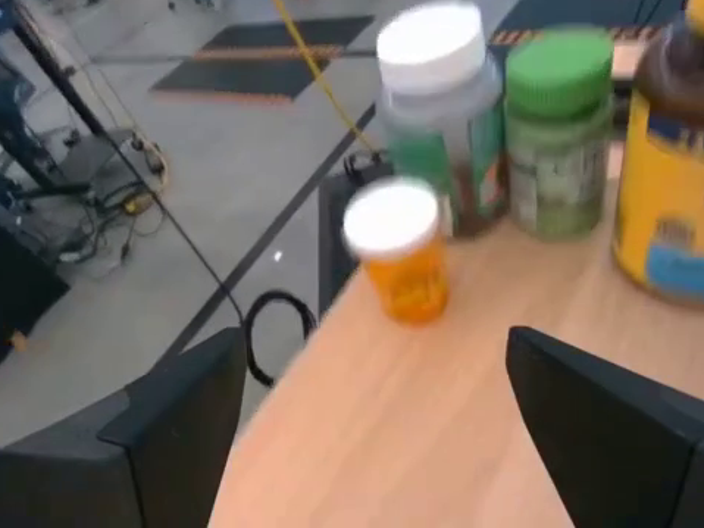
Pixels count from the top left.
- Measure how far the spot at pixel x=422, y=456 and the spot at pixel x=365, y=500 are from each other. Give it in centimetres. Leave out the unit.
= 3
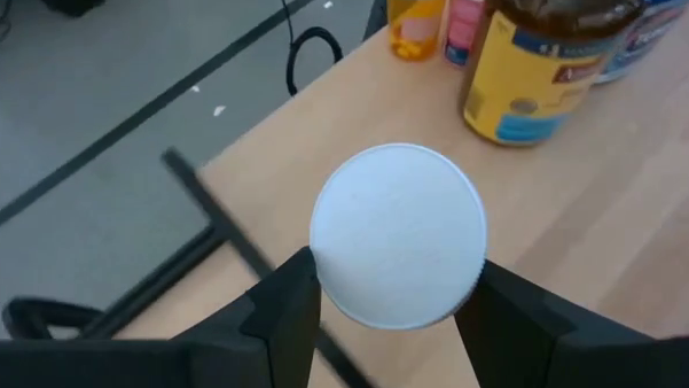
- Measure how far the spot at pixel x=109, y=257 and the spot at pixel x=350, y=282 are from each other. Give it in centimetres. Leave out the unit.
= 152
